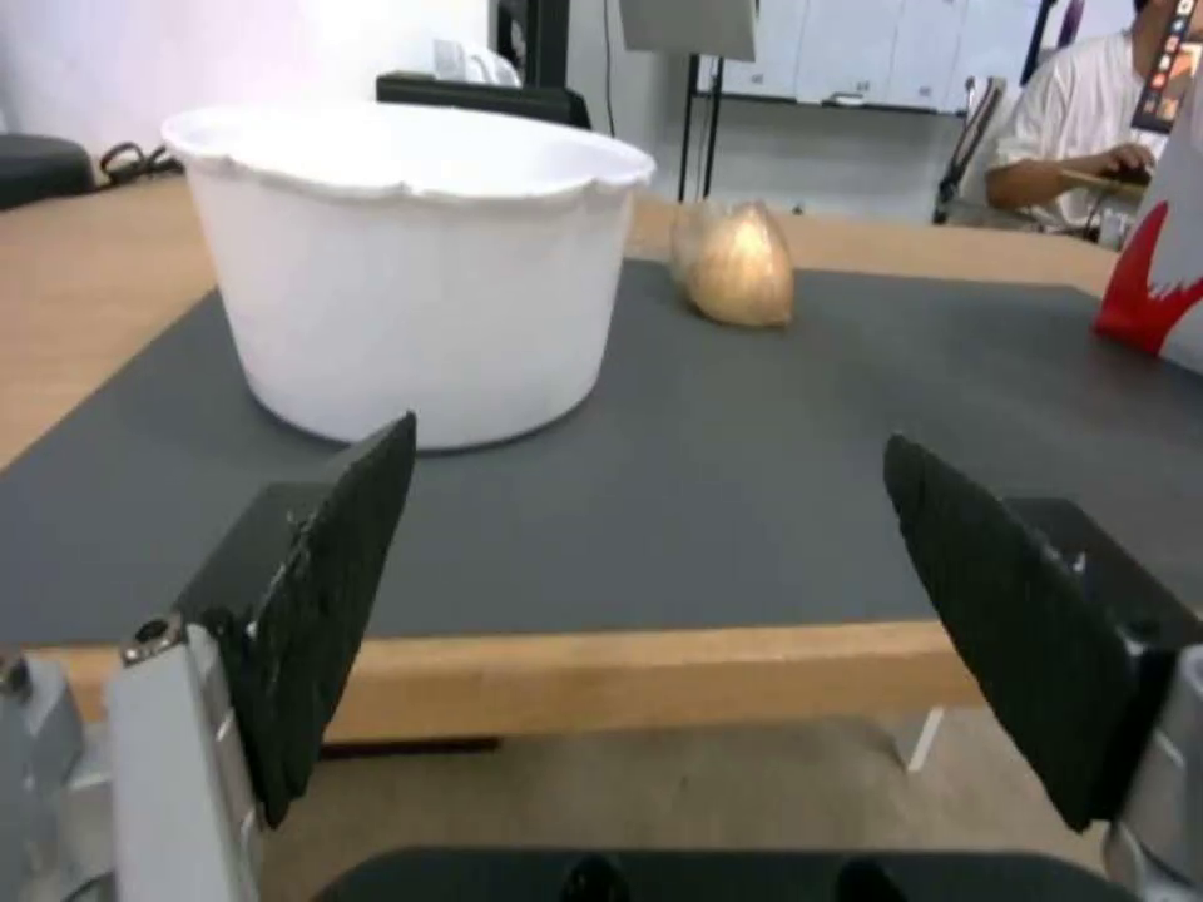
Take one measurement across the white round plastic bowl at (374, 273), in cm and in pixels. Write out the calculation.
Real size ≈ 18.1 cm
Edges: (214, 263), (614, 290)
Size in pixels = √((614 - 214)² + (290 - 263)²) = 401 px
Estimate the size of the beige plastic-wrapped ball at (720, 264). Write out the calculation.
Real size ≈ 8.4 cm
Edges: (674, 264), (791, 264)
Size in pixels = 791 - 674 = 117 px
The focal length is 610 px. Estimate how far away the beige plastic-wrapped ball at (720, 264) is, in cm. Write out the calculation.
Distance = focal length × real size / size in pixels = 610 × 8.4 / 117 = 43.8 cm
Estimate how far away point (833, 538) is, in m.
0.27
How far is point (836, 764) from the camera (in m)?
1.16
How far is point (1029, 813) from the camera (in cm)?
112.2
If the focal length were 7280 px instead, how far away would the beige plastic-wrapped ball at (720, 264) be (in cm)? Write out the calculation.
Distance = focal length × real size / size in pixels = 7280 × 8.4 / 117 = 522.7 cm
